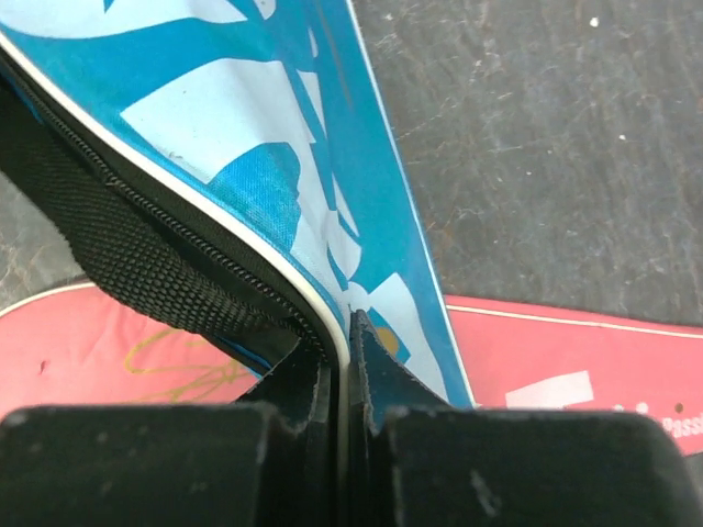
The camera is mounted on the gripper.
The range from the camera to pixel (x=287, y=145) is 14 centimetres.
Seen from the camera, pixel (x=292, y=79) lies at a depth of 16 centimetres.
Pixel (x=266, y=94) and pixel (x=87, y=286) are 22 centimetres apart.
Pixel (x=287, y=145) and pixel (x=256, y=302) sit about 5 centimetres from each other.
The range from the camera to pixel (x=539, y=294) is 41 centimetres.
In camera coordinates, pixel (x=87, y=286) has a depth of 30 centimetres.
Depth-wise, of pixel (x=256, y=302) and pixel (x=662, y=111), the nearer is pixel (x=256, y=302).
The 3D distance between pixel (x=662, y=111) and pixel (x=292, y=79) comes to 39 centimetres.
